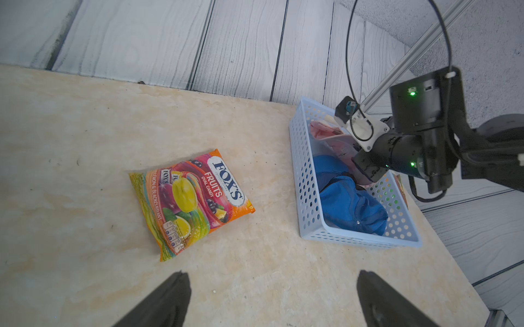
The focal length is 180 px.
(1) left or right for the blue baseball cap at x=348, y=203
[a] right
[b] left
Solution: [a]
(2) How far past the fingertips, in the pointing direction, is the pink baseball cap at x=326, y=132?
[a] 54.1 centimeters
[b] 35.8 centimeters
Solution: [b]
(3) In the direction the gripper is pointing, how far off is the blue baseball cap at x=348, y=203?
[a] 37.4 centimeters
[b] 15.0 centimeters
[c] 23.7 centimeters
[d] 9.5 centimeters
Solution: [c]
(4) sideways move needed to align with the pink baseball cap at x=326, y=132?
[a] left by 13.6 centimeters
[b] right by 13.6 centimeters
Solution: [b]
